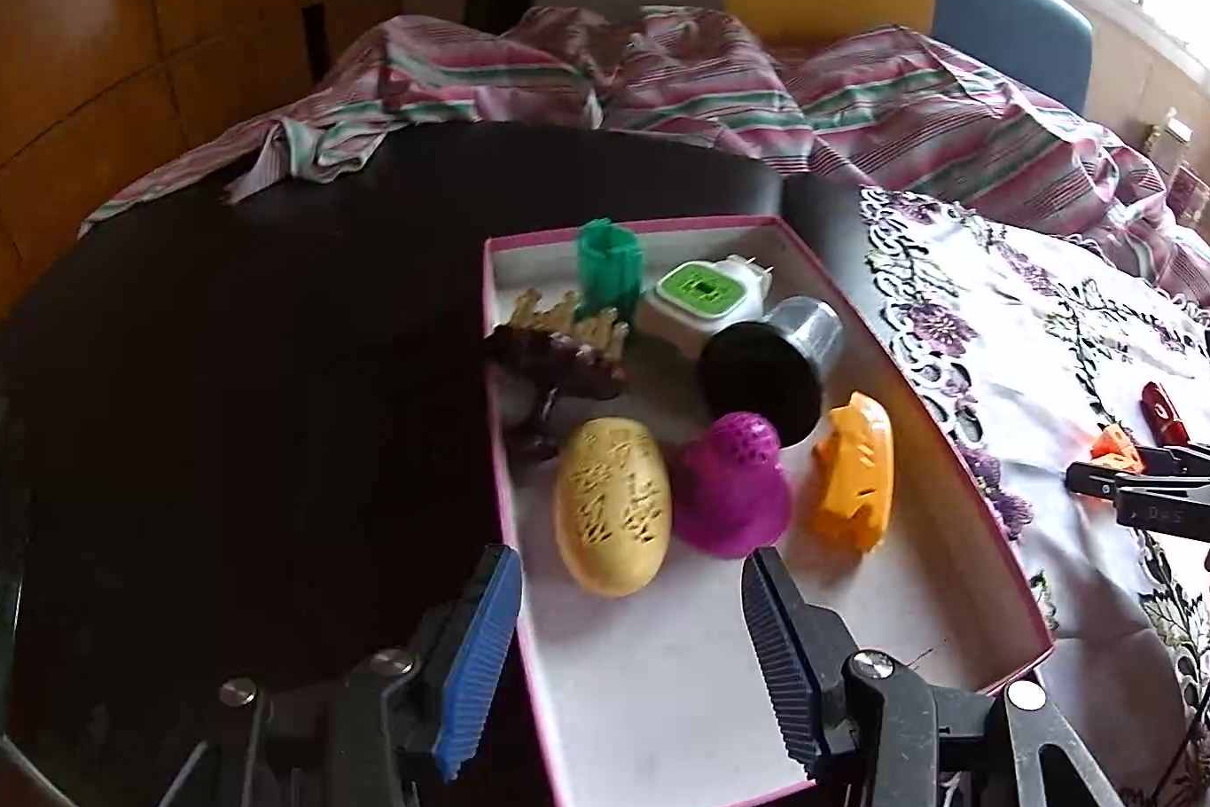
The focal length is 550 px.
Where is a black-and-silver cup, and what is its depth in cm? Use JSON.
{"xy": [768, 365], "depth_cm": 22.2}
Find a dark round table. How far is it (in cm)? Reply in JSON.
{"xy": [235, 371], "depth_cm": 27.2}
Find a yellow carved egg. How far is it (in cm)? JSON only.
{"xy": [612, 505], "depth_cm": 19.0}
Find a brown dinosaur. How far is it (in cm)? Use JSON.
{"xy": [559, 371], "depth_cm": 21.2}
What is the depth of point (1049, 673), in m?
0.170
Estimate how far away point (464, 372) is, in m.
0.278
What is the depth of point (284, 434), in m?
0.245
